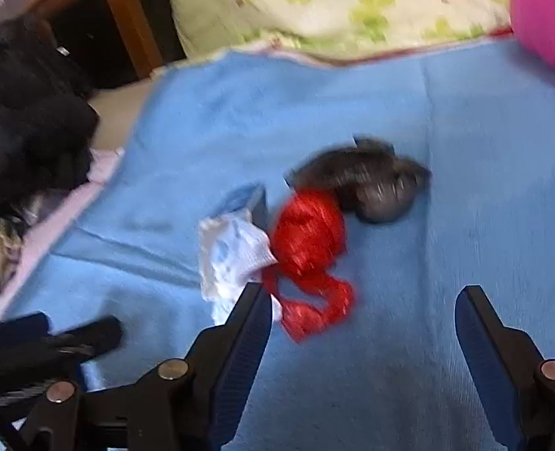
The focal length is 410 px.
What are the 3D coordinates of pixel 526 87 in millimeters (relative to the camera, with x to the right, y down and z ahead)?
(291, -161, 394)

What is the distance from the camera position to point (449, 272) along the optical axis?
0.25m

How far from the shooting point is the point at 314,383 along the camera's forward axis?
231mm

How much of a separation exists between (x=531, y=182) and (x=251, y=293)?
0.859 ft

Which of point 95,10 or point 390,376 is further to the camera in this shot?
point 95,10

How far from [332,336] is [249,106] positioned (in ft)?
1.53

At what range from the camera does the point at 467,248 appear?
0.837 feet

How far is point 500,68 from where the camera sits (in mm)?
468

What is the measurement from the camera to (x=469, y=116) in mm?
383

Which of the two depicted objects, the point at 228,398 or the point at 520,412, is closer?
the point at 520,412

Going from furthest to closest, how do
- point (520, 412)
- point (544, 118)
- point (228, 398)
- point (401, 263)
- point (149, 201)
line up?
point (149, 201)
point (544, 118)
point (401, 263)
point (228, 398)
point (520, 412)

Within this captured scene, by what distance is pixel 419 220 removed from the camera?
29.6 centimetres

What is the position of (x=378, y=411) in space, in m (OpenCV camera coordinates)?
(0.050, 0.102, 0.198)

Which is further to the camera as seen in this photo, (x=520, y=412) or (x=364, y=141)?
(x=364, y=141)

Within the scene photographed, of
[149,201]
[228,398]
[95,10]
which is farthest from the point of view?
[95,10]

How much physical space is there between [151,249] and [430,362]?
31.8 cm

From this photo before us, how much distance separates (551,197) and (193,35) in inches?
41.62

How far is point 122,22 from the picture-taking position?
3.020ft

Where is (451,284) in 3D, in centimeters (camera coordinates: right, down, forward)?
(10.9, 4.0, 24.0)

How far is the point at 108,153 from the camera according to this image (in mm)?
770

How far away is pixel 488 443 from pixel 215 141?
540 mm

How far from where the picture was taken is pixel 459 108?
0.41 m

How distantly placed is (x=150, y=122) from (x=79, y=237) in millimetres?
265
